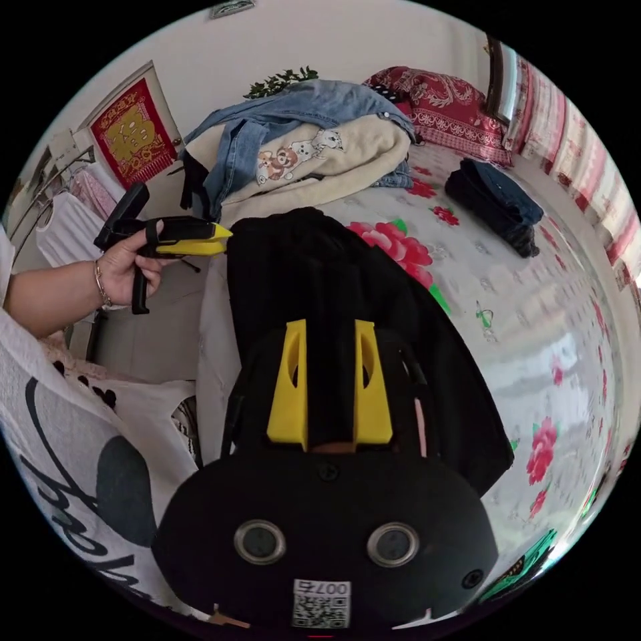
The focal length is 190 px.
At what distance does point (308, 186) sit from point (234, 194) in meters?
0.20

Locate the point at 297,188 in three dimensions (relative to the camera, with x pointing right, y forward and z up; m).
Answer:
(-0.061, 0.376, 0.333)

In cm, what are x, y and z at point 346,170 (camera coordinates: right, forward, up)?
(6.2, 39.9, 42.2)

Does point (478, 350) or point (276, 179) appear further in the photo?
point (276, 179)

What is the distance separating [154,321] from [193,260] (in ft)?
2.18

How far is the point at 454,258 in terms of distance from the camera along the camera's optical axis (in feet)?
1.09

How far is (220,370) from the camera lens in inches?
10.09

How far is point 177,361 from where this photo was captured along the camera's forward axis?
3.547ft

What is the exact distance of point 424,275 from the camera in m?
0.31

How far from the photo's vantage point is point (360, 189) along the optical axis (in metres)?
0.42

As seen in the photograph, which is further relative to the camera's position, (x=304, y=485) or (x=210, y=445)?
(x=210, y=445)

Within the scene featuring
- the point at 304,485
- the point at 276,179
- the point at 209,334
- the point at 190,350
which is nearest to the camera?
the point at 304,485

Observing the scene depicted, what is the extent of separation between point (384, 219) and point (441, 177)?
0.48 metres

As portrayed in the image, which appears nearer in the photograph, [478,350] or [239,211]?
[478,350]

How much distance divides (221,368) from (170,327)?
4.611 feet

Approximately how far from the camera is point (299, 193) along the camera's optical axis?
375 mm

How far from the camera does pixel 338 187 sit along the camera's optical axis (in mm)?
396

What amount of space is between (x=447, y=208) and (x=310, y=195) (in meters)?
0.40

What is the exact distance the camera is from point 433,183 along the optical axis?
0.47m

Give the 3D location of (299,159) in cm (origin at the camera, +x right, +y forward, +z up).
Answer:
(-6.0, 36.4, 42.8)

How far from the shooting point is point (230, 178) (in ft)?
1.07

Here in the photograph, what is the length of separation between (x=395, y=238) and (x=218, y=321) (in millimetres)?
380

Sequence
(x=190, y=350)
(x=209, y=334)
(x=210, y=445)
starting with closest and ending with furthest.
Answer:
(x=210, y=445) → (x=209, y=334) → (x=190, y=350)
